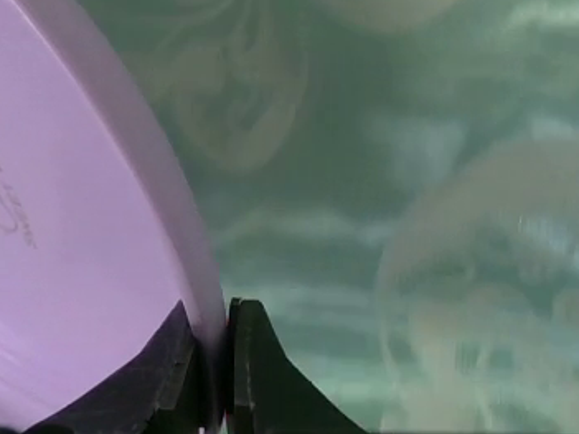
Prompt: What distance is pixel (32, 396) from the camera at?
Response: about 7.9 in

Prompt: What depth would a depth sensor at the camera report for pixel (139, 243)?
Response: about 5.5 in

Prompt: So how far away from us is pixel (391, 15) in this picture?
Response: about 8.5 in

Prompt: Say the depth of pixel (555, 353).
Response: about 9.1 in

Prompt: Has pixel (523, 152) got more than 4 in of space between it and the camera?
Response: yep

Prompt: Could you estimate how far pixel (474, 192) is from the camera?
Response: about 8.8 in

Prompt: Compute the depth of pixel (266, 210) in camera coordinates.
Response: about 9.8 in

